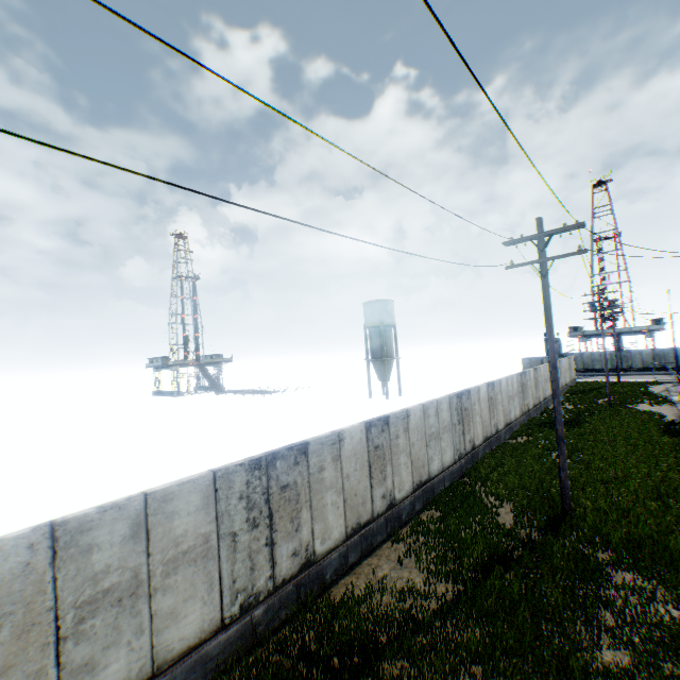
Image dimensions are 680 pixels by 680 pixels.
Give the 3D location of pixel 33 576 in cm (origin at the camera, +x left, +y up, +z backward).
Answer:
(415, -320, -460)

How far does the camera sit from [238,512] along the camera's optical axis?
273 inches

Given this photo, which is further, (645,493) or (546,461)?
(546,461)

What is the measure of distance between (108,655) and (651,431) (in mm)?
24788

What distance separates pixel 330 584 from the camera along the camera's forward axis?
878 centimetres

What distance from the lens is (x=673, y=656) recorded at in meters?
6.19

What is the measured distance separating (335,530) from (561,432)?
7708 millimetres

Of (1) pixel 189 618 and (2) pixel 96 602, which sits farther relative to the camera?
(1) pixel 189 618

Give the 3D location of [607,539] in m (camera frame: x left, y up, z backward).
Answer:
(-7.55, -5.63, -9.61)

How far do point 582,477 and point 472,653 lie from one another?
33.8ft

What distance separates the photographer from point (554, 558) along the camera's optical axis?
8.66 m

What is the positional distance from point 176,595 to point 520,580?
24.6 feet

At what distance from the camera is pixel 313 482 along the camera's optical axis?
855cm

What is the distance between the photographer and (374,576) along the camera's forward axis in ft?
29.5

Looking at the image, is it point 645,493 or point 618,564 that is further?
point 645,493

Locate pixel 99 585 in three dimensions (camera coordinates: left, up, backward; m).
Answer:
(3.63, -3.71, -5.13)

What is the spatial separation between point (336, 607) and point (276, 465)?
333 cm

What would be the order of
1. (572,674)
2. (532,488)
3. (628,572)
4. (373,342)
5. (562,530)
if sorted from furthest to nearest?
(373,342), (532,488), (562,530), (628,572), (572,674)

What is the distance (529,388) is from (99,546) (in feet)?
89.1

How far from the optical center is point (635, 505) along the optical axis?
1087cm

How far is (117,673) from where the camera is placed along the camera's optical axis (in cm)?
521

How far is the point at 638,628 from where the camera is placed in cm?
682

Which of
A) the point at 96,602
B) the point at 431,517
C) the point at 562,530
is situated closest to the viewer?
the point at 96,602
